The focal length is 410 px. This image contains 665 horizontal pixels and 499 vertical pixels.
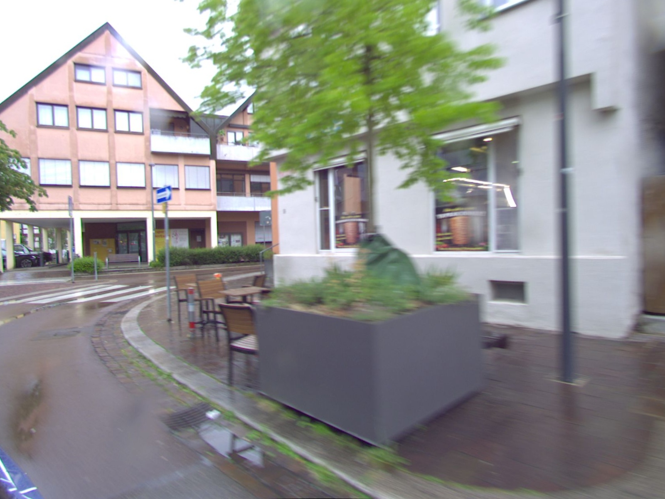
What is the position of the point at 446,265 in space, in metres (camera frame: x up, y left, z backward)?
(-0.15, -1.06, -3.87)

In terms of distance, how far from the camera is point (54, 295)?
13334 millimetres

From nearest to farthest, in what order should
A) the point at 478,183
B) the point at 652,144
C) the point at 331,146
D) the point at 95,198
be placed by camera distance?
the point at 331,146 → the point at 652,144 → the point at 478,183 → the point at 95,198

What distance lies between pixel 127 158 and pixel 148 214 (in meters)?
3.53

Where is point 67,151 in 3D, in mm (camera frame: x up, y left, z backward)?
(5582, 15638, -24076)

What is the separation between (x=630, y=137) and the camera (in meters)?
5.44

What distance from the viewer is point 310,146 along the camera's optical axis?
2.85m

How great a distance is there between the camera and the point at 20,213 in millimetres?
23065

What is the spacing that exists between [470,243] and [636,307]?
7.62ft

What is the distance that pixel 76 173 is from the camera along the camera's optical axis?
24303 millimetres

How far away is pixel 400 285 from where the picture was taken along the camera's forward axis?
3.22 m

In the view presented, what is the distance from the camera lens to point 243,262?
28.2m

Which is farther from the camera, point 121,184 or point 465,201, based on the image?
point 121,184

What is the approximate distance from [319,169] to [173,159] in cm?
2041

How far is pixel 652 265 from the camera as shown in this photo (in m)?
5.70

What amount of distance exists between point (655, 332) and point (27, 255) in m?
31.9

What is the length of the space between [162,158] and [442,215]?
23630 millimetres

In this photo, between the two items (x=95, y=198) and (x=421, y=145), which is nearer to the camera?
(x=421, y=145)

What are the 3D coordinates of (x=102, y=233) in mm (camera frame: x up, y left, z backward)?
(1142, 16928, -30112)

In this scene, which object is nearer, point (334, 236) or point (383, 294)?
point (383, 294)

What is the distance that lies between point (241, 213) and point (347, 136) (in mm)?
29260

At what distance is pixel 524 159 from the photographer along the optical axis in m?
6.54

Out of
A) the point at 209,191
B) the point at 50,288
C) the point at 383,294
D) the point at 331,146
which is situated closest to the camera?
the point at 331,146
